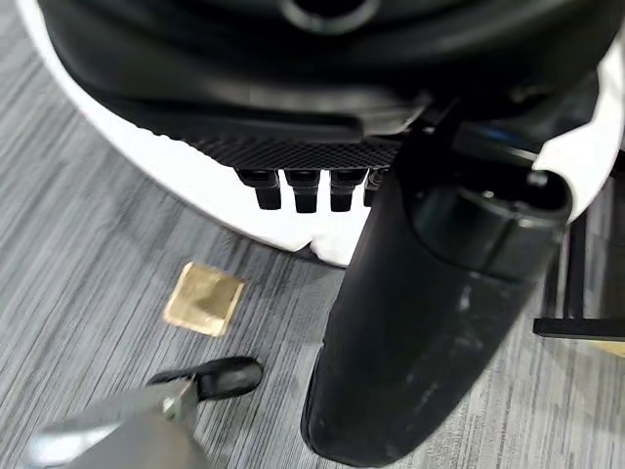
Point (90, 147) has a depth from the camera of 24 inches.
Taking depth into account, point (565, 401) and point (31, 144) are 54 inches apart.
The distance from the camera to point (31, 144) is 23 inches.
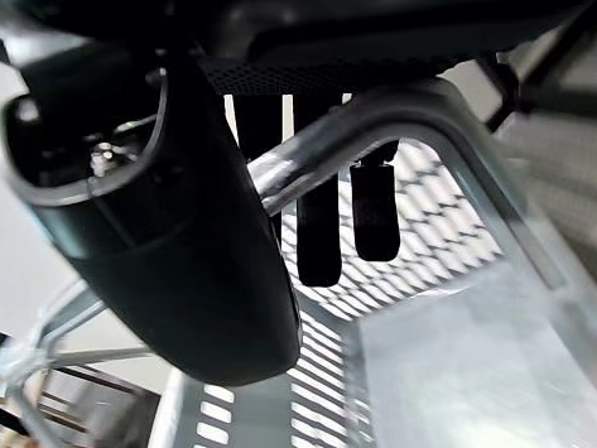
Point (372, 425) has a depth from the camera of 14 inches.
Taking depth into account, point (433, 328) and point (319, 355) are 5 inches apart.
The distance from the camera to point (319, 355) is 15 inches.
